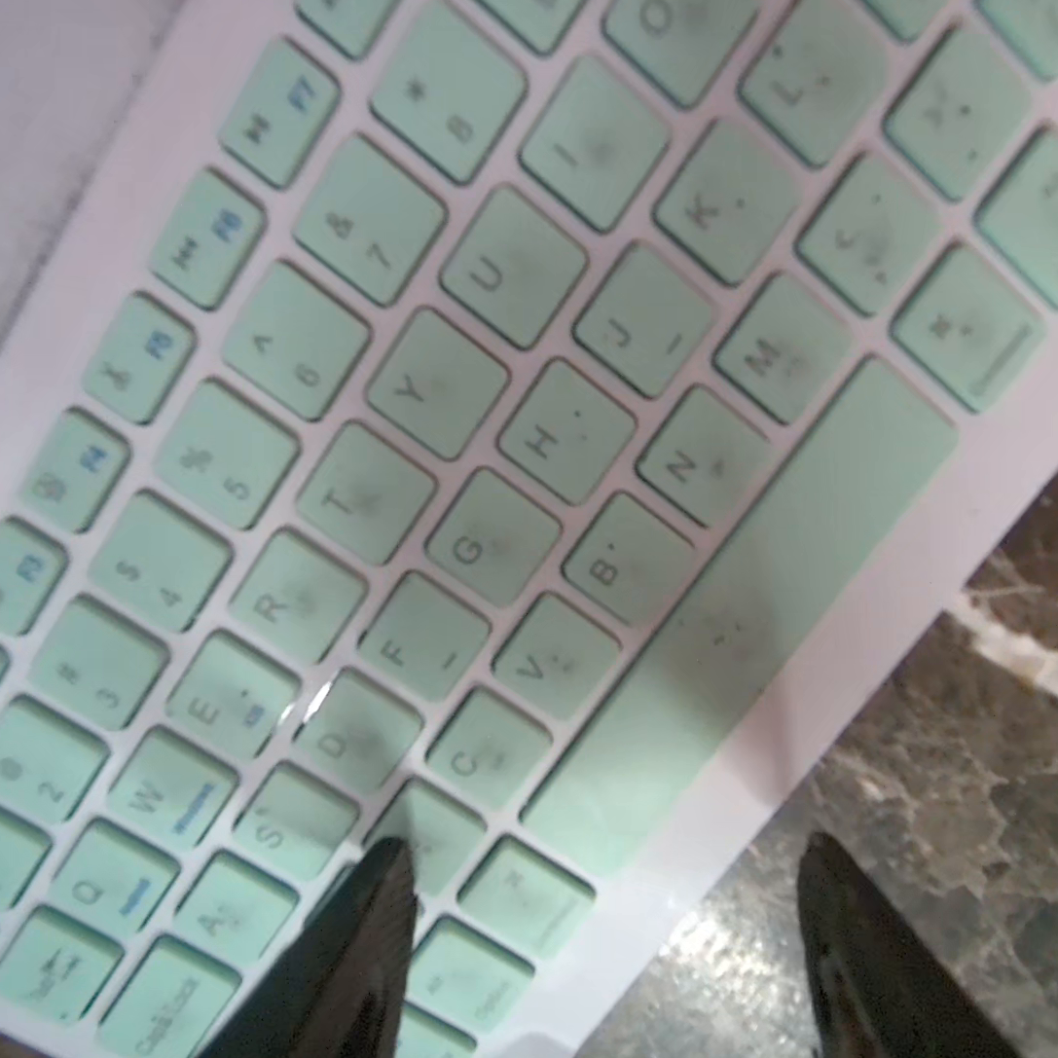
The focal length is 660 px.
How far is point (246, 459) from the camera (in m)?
0.09
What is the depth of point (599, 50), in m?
0.08
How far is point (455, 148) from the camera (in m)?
0.08
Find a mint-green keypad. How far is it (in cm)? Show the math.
Location: (723, 210)
Opposite edges: (683, 166), (775, 237)
Size in pixels = sqrt((775 - 683)^2 + (237 - 166)^2) = 116 px
Actual size: about 1.5 cm
Depth = focal length * actual size / size in pixels = 660 * 1.5 / 116 = 8.5 cm
